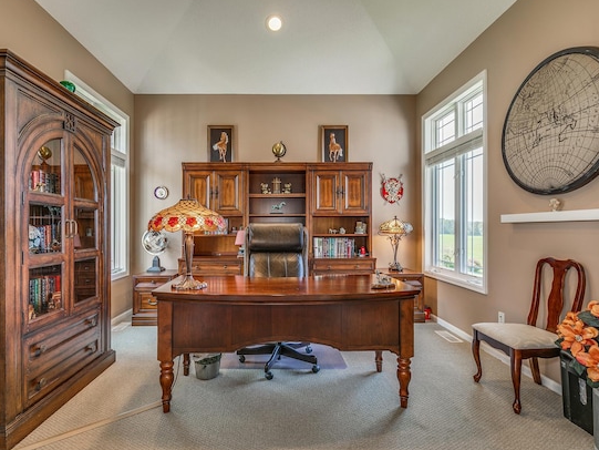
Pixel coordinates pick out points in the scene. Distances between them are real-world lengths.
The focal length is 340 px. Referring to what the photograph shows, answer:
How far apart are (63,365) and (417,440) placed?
2.32m

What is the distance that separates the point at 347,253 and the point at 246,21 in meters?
3.10

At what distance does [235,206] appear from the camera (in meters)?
4.34

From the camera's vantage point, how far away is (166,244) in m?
4.52

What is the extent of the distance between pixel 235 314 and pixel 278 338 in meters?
0.31

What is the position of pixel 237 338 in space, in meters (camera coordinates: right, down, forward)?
(-0.39, 0.71, 2.10)

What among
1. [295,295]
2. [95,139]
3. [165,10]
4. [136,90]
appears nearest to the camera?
[295,295]

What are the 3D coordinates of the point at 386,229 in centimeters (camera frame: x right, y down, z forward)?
(110, 6, 430)

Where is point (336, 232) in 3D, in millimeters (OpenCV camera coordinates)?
(500, 99, 4688)

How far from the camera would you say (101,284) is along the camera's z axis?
2.80m

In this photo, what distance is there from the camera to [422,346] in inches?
134

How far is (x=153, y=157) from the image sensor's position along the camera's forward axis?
4.62 metres

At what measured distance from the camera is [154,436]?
6.22ft

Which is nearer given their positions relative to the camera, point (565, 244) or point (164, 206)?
point (565, 244)

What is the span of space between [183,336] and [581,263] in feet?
8.61

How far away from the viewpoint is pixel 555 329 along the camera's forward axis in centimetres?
237

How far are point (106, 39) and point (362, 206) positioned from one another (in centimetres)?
345

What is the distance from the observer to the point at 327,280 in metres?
2.53

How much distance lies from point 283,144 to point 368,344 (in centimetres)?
325

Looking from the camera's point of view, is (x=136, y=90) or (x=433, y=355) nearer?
(x=433, y=355)

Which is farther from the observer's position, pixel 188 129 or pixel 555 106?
pixel 188 129

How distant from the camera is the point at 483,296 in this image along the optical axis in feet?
10.9

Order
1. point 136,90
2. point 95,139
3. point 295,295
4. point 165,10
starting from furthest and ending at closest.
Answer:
point 136,90
point 165,10
point 95,139
point 295,295
